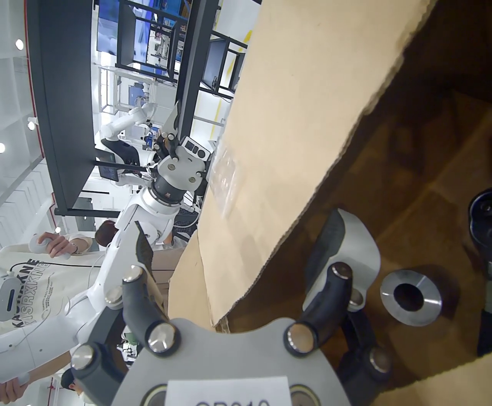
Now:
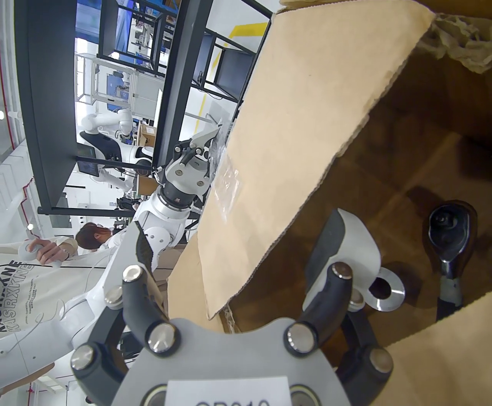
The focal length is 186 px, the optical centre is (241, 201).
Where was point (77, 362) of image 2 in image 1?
on the gripper
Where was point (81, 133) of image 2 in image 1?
[102, 141]
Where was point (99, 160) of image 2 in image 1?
[118, 165]
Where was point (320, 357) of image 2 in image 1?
on the gripper
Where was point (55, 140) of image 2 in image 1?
[72, 144]
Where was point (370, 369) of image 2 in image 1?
on the gripper
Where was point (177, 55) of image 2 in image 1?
[188, 57]
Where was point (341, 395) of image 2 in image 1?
on the gripper
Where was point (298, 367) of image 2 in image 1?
on the gripper
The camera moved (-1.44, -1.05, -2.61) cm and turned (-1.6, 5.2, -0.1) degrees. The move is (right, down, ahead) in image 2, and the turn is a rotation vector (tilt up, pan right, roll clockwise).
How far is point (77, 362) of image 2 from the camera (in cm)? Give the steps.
In image 1: it moves with the camera, so can't triangulate
Depth by eye ≈ 6.1 cm
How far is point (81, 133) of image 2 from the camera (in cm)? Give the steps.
In image 1: (102, 141)
Lens distortion: too large to triangulate
Depth by eye ≈ 116.1 cm
